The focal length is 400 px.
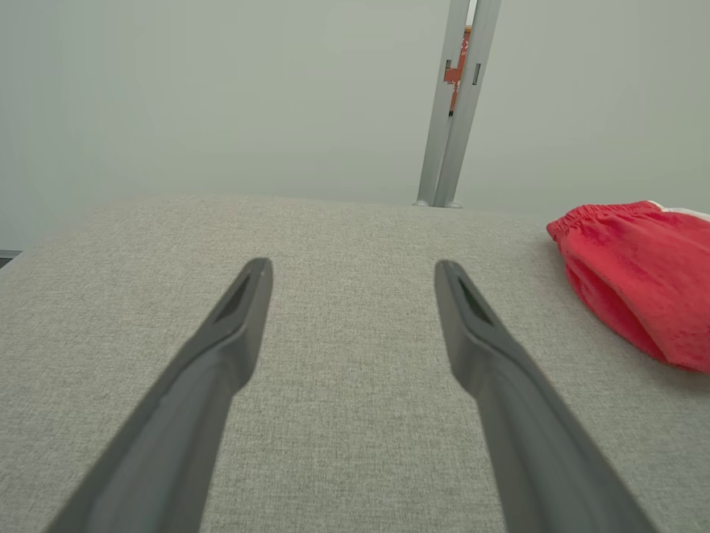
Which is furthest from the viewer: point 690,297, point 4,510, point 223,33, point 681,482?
point 223,33

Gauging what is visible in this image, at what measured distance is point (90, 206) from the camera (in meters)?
0.773

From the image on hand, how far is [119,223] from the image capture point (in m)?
0.390

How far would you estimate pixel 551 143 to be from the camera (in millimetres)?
749

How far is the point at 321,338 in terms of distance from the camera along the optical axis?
0.267 m

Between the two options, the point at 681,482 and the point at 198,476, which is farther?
the point at 681,482

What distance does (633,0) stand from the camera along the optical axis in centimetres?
61.8

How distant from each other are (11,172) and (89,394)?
77.6 centimetres

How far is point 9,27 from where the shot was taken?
59.2 centimetres

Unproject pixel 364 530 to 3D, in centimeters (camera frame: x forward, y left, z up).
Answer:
(18.0, -0.4, -12.0)

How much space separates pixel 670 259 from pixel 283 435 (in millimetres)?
268

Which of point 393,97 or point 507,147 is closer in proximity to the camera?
point 393,97

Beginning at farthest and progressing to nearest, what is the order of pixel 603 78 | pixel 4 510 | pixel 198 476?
1. pixel 603 78
2. pixel 4 510
3. pixel 198 476

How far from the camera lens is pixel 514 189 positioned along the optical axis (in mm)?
801

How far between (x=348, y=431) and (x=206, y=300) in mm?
146

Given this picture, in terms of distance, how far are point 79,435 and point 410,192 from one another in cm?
69.1

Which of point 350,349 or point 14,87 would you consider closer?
point 350,349

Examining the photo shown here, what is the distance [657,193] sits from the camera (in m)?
0.815

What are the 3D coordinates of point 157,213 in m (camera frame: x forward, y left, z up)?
(0.415, 0.213, 0.058)

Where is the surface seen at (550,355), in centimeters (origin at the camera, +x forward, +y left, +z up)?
(26.9, -13.2, -6.0)

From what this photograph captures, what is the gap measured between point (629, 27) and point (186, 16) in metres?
0.735

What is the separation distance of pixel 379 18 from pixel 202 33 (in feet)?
0.956

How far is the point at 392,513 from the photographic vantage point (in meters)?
0.186
